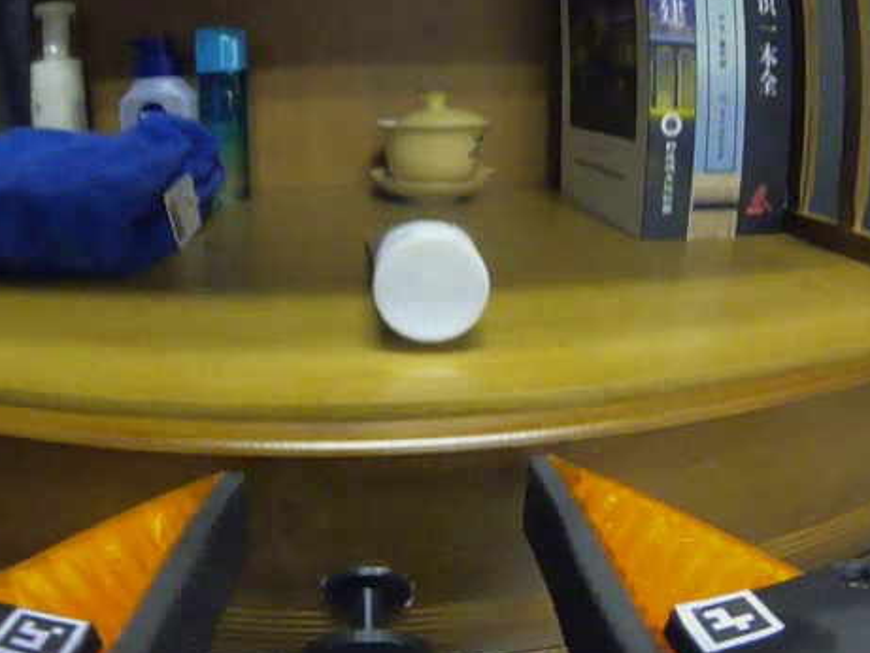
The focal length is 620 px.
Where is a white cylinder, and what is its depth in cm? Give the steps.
Location: (425, 255)
Edges: (372, 281), (489, 281)
Size in the image = 489 - 372 = 117 px
Real size ≈ 3.8 cm
Distance from the camera = focal length · real size / size in the image = 620 · 3.8 / 117 = 20.1 cm
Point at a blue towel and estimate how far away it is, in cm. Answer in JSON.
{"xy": [31, 204], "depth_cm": 26.3}
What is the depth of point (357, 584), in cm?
16.3
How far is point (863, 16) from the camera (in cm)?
24.2
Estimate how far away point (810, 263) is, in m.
0.272
